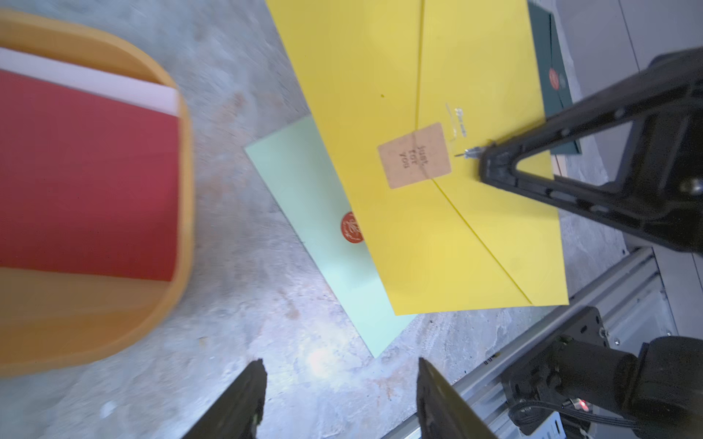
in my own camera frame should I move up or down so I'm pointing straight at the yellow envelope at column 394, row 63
Up
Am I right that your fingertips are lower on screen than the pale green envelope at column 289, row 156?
Yes
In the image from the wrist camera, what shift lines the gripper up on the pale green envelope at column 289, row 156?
Left 49 millimetres; up 42 millimetres
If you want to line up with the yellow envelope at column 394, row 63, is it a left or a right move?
Right
